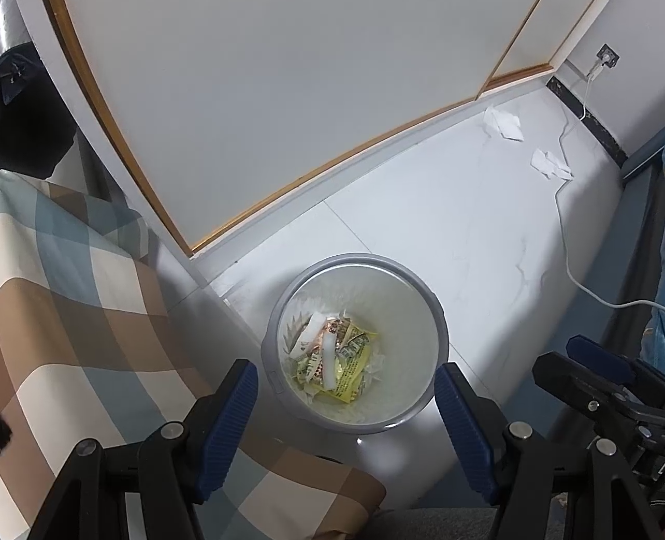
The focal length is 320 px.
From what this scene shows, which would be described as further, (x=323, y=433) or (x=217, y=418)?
(x=323, y=433)

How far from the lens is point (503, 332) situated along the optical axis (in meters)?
0.587

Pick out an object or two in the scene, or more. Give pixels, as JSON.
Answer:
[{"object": "checked bedcover", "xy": [60, 298]}, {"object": "white cable", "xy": [572, 278]}]

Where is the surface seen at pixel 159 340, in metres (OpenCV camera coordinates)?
(-0.164, 0.064, 0.264)

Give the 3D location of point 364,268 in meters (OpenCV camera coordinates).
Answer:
(0.037, -0.002, 0.376)

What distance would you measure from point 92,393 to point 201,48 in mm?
256

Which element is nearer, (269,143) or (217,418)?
(217,418)

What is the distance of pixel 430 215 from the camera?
66.4cm

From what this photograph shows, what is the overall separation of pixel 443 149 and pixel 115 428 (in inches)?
32.73

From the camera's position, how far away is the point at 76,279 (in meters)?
0.192

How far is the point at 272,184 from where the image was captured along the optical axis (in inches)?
18.17

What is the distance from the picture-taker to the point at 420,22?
1.050ft

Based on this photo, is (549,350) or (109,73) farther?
(549,350)

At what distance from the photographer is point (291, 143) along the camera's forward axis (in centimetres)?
40.5

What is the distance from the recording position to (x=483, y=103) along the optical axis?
764 mm

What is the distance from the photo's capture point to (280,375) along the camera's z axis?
31.0 centimetres

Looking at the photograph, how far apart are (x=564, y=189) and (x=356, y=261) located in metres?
0.832

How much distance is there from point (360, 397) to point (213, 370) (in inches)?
10.15
